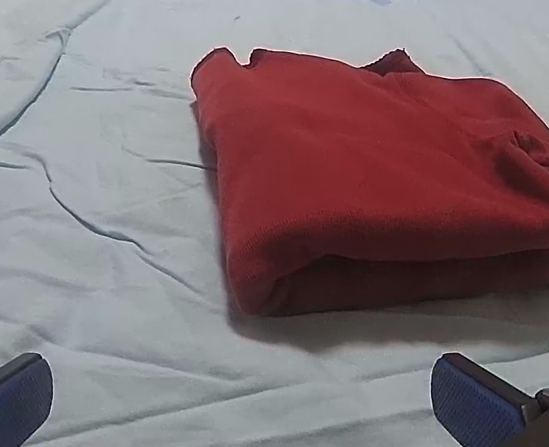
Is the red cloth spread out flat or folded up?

Folded up

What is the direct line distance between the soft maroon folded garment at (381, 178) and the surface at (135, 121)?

Straight line: 21.6 cm.

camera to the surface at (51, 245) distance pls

Somewhere near 29.4 cm.

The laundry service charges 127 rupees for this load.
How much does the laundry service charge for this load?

127 rupees

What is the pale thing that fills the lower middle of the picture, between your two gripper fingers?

A wrinkled pale sheet

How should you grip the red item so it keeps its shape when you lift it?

Grip all its layers together and lift it slowly, keeping it level.

